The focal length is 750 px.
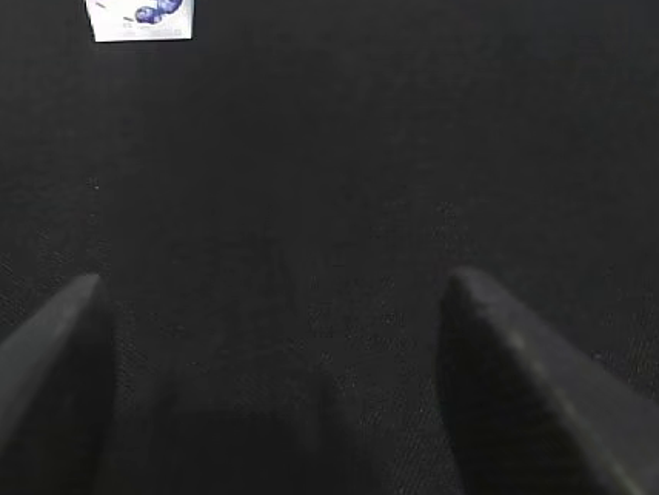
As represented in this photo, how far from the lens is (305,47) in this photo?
0.374 meters

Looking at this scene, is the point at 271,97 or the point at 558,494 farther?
the point at 271,97

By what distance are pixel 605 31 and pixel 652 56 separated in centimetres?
2.6

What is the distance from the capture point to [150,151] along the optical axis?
13.11 inches

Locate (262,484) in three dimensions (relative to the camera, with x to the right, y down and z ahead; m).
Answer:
(-0.022, 0.078, 0.258)

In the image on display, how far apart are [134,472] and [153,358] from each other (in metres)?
0.040

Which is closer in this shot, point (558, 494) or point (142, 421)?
point (558, 494)

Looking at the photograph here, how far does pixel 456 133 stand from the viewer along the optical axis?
0.346 metres

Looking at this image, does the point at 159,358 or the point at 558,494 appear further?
the point at 159,358

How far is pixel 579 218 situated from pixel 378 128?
0.094m

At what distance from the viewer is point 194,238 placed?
1.014ft

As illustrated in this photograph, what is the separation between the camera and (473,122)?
350mm

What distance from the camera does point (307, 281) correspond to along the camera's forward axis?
0.301 m

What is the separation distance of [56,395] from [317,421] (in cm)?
18.7

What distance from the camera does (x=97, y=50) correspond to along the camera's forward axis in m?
0.368

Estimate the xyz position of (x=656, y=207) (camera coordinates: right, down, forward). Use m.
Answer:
(0.138, -0.018, 0.329)

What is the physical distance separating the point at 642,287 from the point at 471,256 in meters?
0.066

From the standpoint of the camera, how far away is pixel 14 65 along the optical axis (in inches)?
14.17

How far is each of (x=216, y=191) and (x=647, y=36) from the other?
23.6cm

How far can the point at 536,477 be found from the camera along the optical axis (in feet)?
0.288

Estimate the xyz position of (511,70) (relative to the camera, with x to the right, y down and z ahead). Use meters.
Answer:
(0.089, -0.087, 0.370)
